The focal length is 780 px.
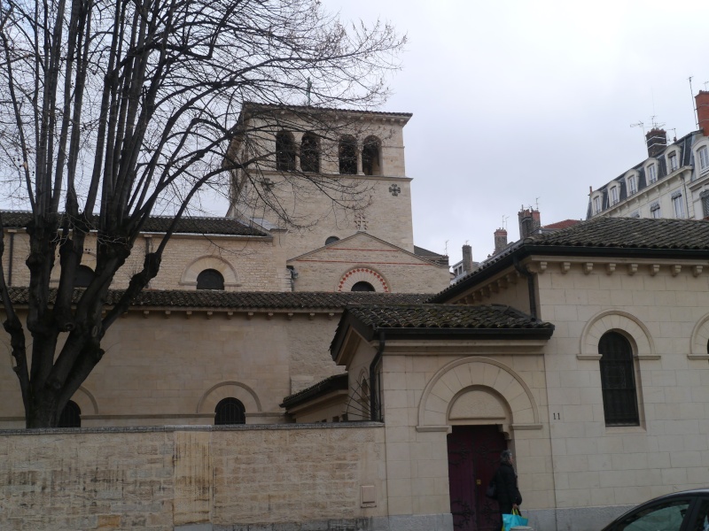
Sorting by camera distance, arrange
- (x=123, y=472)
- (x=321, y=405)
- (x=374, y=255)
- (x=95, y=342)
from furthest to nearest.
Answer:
(x=374, y=255)
(x=321, y=405)
(x=95, y=342)
(x=123, y=472)

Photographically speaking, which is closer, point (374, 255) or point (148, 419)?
point (148, 419)

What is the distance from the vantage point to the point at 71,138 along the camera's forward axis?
1454 cm

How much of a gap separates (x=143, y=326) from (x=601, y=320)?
13.1m

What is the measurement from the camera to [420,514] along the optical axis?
1325 centimetres

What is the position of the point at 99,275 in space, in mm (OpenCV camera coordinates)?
(-4853, 194, 14898)

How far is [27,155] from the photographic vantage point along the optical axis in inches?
557

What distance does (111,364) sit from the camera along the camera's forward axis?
21953 mm

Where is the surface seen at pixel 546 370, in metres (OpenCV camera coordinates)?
(3.57, 1.95, 14.55)

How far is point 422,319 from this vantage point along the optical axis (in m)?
14.1

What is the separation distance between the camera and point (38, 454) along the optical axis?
12.1 meters

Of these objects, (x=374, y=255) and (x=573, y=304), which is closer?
(x=573, y=304)

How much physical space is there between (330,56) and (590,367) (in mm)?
7965

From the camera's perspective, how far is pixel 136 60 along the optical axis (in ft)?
50.6

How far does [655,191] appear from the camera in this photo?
2050 inches

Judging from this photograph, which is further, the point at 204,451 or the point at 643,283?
the point at 643,283

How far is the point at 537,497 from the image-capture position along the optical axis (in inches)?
547

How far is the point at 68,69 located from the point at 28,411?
20.8 ft

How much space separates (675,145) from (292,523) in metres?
44.3

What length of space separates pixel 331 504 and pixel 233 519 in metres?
1.61

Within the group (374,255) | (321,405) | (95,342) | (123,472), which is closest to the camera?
(123,472)

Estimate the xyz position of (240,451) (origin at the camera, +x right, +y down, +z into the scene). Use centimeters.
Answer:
(-187, 307, 1287)

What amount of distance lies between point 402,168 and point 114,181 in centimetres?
2524
